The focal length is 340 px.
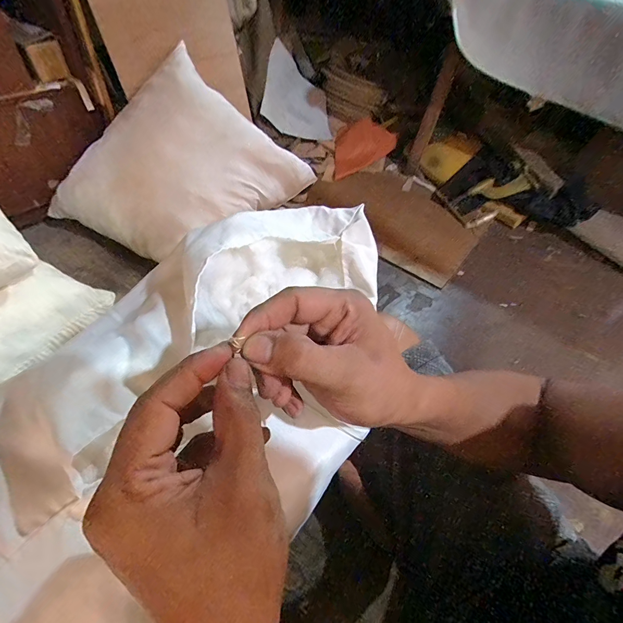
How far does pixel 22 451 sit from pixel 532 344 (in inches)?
49.64

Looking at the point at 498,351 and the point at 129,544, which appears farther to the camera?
the point at 498,351

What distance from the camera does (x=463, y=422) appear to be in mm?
289

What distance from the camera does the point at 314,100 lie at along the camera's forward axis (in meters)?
1.723

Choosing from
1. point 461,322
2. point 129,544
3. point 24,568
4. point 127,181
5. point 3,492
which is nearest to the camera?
point 129,544

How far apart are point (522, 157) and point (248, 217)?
5.069 feet

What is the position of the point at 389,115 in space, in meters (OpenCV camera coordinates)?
(0.390, -0.972, 1.677)

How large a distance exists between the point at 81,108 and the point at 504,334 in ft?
5.041

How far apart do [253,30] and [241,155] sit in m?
0.684

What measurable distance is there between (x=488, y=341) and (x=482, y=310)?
0.129m

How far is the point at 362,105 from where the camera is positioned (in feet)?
5.767

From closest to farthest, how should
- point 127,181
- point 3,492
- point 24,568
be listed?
1. point 24,568
2. point 3,492
3. point 127,181

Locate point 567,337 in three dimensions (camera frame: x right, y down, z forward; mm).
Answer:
(821, 83, 1083)

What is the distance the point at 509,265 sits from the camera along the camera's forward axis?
137.1 cm

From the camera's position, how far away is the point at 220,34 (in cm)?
118.2

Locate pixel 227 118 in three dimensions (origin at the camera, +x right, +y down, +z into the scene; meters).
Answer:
(-0.274, -0.633, 1.106)

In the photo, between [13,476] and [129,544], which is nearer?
[129,544]

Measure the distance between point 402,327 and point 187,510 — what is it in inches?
13.49

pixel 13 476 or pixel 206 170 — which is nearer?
pixel 13 476

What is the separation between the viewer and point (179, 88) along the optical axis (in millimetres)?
1012

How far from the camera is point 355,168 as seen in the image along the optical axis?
1978 millimetres

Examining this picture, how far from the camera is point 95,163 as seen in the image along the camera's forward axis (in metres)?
0.996

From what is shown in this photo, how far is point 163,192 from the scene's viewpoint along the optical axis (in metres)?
1.015
